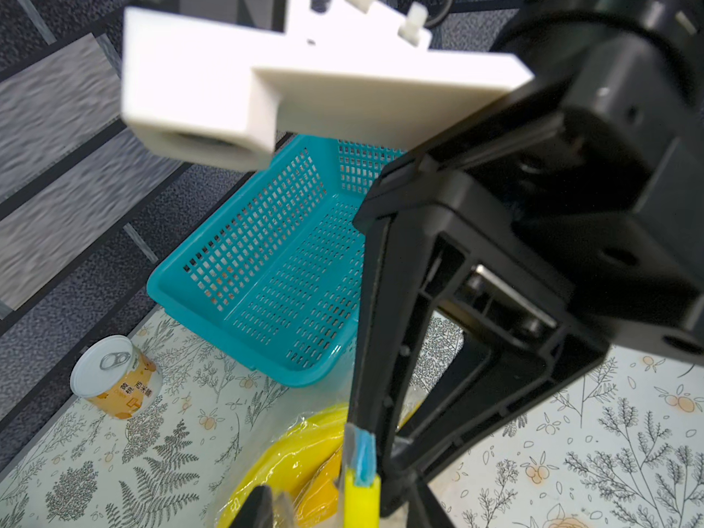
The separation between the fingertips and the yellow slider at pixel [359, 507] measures 0.3 inches.
